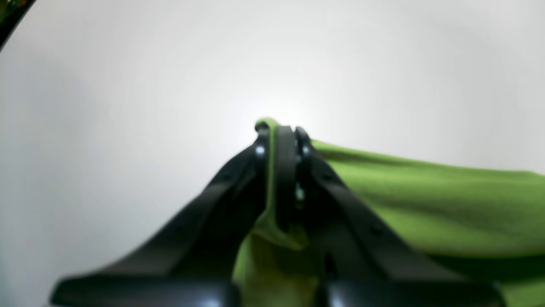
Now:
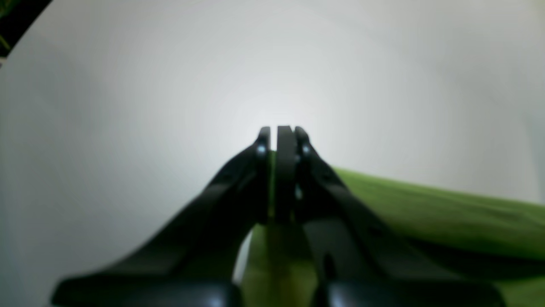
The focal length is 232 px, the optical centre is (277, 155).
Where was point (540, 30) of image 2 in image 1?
out of view
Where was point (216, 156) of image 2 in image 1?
[214, 151]
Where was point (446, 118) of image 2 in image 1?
[475, 90]
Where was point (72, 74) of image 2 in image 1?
[49, 72]
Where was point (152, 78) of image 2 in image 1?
[136, 70]
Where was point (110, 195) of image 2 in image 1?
[95, 204]
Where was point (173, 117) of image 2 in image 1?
[163, 111]
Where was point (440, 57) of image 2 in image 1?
[460, 22]
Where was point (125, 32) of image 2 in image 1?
[105, 22]
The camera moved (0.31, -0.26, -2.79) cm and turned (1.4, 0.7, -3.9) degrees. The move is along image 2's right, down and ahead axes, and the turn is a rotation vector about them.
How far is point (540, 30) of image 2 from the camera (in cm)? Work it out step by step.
Match in image 1: out of view, so can't triangulate
Estimated depth ≈ 28.0 cm
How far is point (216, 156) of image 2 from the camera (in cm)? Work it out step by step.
Match in image 1: (214, 151)
Lens distortion: small
Without the rotation = (214, 151) rotated by (-1.4, -0.7, 3.9) degrees = (211, 152)
Shift in x = 211 − 216 = -5 px, too small to triangulate
Estimated depth ≈ 21.1 cm
